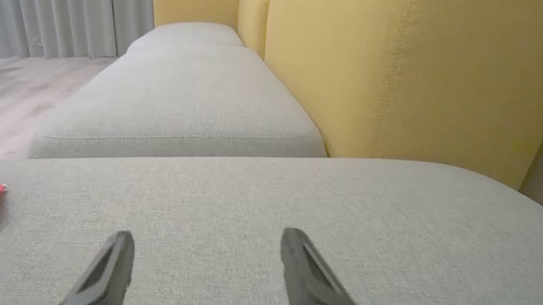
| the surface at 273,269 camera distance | 25.9cm |
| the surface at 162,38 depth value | 177.7cm |
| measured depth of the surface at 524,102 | 64.0cm |
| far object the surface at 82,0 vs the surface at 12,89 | the surface at 82,0 |
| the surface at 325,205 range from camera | 35.5cm |
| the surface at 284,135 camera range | 69.2cm |
